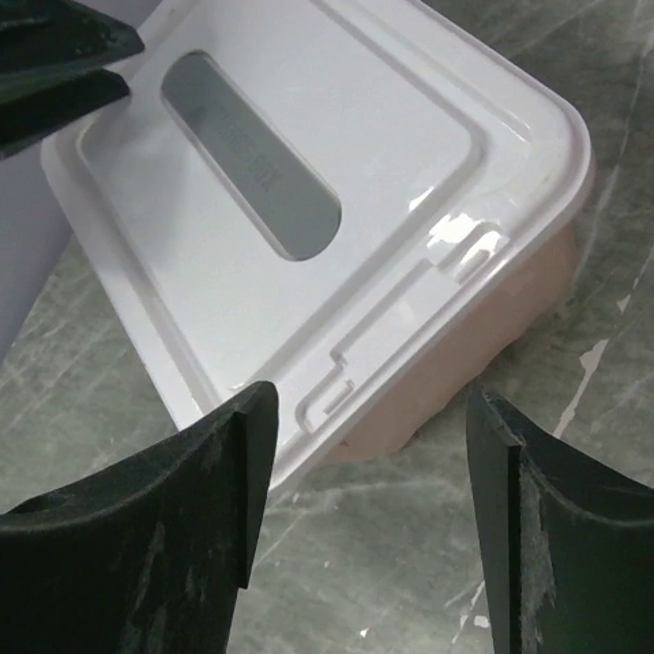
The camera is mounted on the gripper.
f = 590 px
* **fingertips to the white lid along approach axis (m):** 0.162
* **hand lateral shift for the white lid (m; count right as positive):** -0.019
